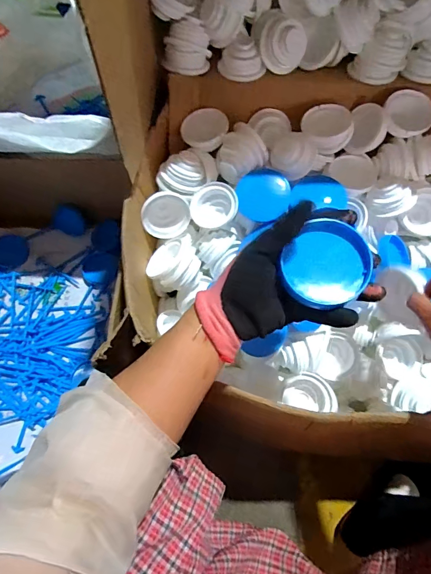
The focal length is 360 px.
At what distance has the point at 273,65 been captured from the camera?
0.547 m

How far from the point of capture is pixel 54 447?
0.949 feet

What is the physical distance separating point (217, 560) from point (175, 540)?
8.3 centimetres

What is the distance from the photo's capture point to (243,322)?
1.056ft

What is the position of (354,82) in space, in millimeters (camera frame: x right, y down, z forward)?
(219, -322, 569)

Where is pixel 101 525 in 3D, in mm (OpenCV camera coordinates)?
(-86, 180, 272)

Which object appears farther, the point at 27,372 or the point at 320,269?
the point at 27,372

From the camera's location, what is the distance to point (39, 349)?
76.7 centimetres

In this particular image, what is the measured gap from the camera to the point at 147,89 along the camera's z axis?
52.1cm

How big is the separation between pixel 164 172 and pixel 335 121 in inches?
10.60

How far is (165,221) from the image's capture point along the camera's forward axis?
0.556 m

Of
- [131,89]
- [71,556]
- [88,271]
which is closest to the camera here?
[71,556]

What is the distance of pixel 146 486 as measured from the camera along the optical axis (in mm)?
299

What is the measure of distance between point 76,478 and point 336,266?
0.274m

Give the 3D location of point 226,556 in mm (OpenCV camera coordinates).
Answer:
(13, 312, 418)

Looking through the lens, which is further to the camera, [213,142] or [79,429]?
[213,142]

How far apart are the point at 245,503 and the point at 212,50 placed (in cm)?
80.7

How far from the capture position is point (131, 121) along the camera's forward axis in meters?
0.466

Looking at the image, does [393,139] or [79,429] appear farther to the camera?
[393,139]

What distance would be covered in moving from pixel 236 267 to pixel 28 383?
0.626 meters

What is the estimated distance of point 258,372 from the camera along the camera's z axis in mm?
535

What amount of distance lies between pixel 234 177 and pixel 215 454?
0.522 metres

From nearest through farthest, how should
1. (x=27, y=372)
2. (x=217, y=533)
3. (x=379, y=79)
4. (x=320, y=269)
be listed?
(x=320, y=269) → (x=217, y=533) → (x=379, y=79) → (x=27, y=372)
